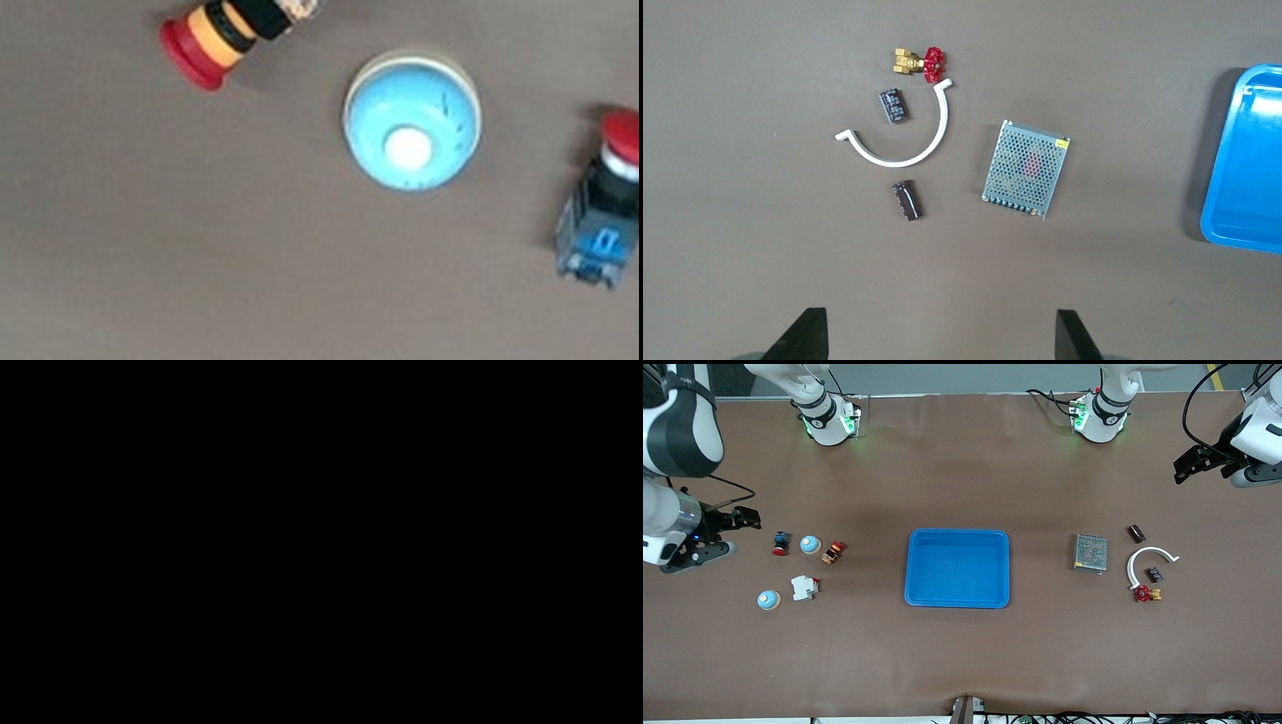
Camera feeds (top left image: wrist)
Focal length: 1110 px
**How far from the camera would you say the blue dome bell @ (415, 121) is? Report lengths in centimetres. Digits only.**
48.4

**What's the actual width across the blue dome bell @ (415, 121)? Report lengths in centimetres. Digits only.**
6.1

